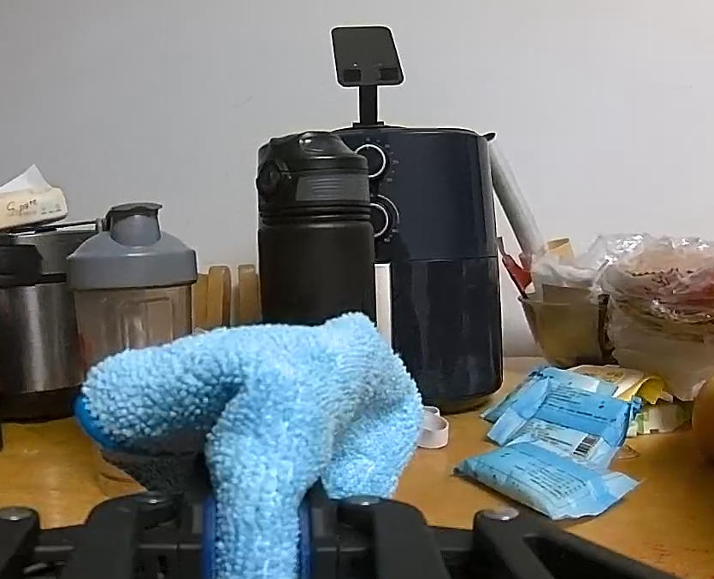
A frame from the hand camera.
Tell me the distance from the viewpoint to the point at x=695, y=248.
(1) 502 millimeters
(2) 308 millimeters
1
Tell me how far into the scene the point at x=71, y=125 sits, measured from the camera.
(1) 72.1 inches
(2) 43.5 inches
2
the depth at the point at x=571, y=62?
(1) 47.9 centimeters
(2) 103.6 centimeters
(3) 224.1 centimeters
2
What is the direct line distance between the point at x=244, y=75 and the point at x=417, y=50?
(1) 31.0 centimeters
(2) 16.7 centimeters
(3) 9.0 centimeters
1
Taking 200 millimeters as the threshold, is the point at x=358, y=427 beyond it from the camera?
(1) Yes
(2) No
2
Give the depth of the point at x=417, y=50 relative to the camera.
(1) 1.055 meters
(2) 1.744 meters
1
